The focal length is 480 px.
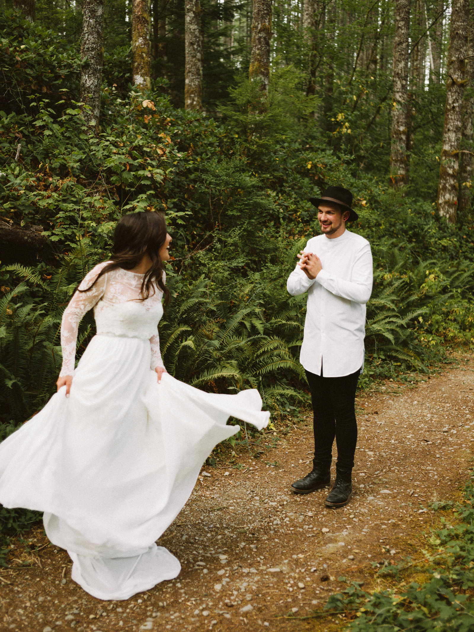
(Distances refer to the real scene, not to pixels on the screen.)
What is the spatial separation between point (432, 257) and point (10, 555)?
11.8 m

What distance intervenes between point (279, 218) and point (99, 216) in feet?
15.5

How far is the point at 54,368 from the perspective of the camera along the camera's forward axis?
493 cm

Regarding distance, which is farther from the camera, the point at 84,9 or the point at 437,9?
the point at 437,9

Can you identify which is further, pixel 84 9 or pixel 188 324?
pixel 84 9

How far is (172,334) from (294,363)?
1827mm

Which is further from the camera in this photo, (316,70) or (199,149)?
(316,70)

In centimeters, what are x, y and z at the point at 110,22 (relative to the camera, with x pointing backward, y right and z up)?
(-1712, -457, 1054)

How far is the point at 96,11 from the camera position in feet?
28.3

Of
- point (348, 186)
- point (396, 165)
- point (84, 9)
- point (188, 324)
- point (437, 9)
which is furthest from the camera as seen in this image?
point (437, 9)

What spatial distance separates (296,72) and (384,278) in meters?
8.74

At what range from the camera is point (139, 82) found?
10805 mm

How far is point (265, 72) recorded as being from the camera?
11812mm

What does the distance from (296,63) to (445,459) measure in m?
16.2

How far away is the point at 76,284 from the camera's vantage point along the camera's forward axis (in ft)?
19.2

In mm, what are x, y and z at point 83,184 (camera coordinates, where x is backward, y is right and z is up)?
(-7820, -2518, 2155)

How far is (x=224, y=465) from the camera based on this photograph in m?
5.35

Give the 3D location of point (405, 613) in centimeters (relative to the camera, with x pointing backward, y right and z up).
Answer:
(-266, 94, -166)

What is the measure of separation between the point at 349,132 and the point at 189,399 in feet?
50.0

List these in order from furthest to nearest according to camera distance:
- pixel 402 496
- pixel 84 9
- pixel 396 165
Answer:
pixel 396 165 → pixel 84 9 → pixel 402 496

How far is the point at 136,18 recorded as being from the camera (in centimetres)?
1125

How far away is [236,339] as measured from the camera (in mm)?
6594

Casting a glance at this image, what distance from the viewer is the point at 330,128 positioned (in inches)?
723
